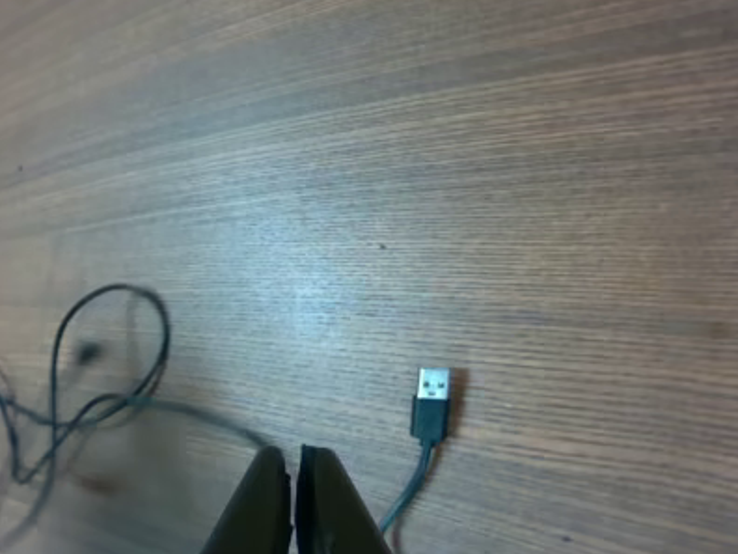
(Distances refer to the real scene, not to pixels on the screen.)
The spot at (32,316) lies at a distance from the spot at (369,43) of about 0.297 m.
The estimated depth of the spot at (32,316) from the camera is 0.401 m.
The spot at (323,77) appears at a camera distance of 0.300 m.
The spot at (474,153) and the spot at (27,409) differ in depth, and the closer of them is the spot at (474,153).
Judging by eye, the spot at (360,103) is 0.288 m from the camera.
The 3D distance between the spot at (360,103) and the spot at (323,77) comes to 0.029 m.
